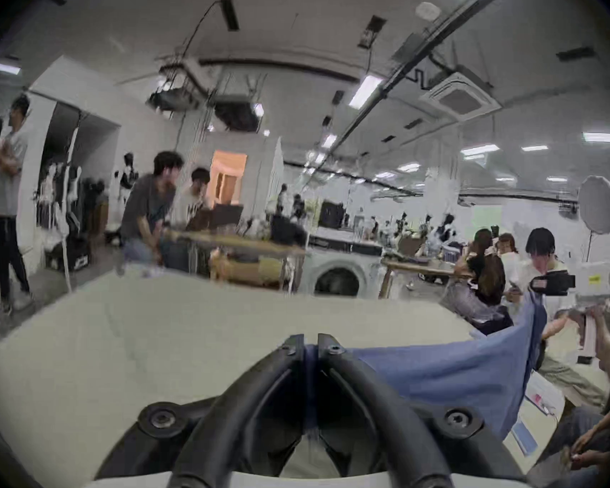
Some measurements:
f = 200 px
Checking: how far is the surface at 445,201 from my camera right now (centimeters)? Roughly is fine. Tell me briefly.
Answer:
Seen from the camera, the surface at 445,201 lies at a depth of 551 centimeters.
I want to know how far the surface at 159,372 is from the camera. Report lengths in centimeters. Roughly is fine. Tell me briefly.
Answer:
The camera sees the surface at 159,372 at a depth of 35 centimeters.
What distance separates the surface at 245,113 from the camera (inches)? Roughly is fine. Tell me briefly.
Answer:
The surface at 245,113 is at a depth of 176 inches.
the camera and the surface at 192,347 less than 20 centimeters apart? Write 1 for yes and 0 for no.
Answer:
0
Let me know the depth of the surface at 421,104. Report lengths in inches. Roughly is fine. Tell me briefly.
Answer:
From the viewpoint of this photo, the surface at 421,104 is 191 inches away.
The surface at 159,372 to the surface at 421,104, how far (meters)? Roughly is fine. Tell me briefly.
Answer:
Straight-line distance, the surface at 159,372 to the surface at 421,104: 7.74 meters.
